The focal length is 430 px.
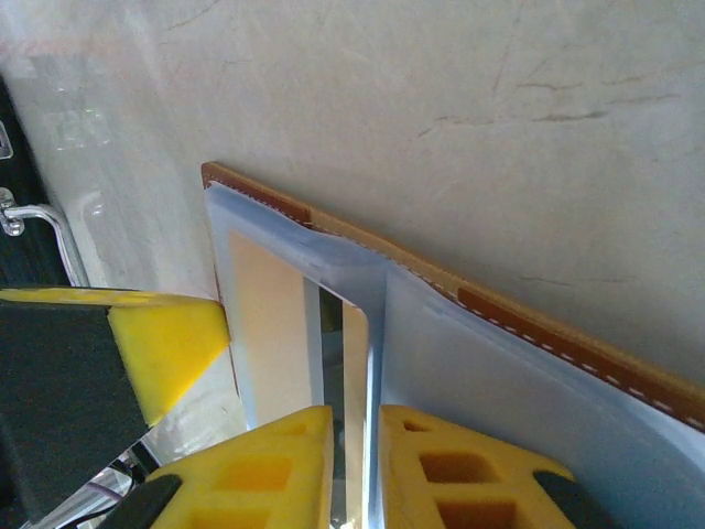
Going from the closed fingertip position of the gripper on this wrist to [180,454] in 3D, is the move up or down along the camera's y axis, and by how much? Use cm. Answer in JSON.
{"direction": "down", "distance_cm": 10.8}

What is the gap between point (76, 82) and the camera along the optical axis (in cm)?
20.5

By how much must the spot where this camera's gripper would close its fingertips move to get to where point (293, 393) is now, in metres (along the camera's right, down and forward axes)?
(-0.016, 0.000, 0.025)

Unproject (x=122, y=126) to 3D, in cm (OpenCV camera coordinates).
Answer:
(-9.6, -6.0, 18.3)

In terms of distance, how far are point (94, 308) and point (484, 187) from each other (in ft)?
0.323

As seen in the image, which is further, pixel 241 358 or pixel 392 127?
pixel 241 358

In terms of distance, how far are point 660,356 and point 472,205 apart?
0.125ft

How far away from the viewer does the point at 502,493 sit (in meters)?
0.058

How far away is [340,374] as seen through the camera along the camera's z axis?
0.316 ft

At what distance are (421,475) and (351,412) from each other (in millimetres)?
36

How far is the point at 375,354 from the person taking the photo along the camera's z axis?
8.9cm

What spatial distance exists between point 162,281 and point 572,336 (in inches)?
7.81

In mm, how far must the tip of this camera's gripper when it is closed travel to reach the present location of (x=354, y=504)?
31

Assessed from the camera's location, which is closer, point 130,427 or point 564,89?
point 564,89

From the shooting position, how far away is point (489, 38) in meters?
0.067

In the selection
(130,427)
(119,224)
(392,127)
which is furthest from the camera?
(119,224)

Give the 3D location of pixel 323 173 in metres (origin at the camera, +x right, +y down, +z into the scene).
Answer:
(-0.006, -0.022, 0.105)

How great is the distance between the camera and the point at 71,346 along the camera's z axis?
0.108 meters

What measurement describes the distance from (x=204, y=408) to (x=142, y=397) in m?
0.134

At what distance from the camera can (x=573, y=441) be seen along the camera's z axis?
64mm

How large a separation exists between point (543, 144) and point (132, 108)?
0.160m

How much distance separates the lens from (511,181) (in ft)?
0.239

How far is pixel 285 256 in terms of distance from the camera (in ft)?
0.315

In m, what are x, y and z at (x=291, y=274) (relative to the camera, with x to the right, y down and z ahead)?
(-0.013, 0.002, 0.099)

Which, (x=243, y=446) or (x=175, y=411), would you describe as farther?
(x=175, y=411)

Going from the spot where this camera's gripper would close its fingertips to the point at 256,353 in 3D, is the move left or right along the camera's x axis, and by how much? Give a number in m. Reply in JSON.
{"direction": "left", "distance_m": 0.029}

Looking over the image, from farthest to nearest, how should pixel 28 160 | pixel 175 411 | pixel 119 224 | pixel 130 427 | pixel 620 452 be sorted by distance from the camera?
1. pixel 28 160
2. pixel 175 411
3. pixel 119 224
4. pixel 130 427
5. pixel 620 452
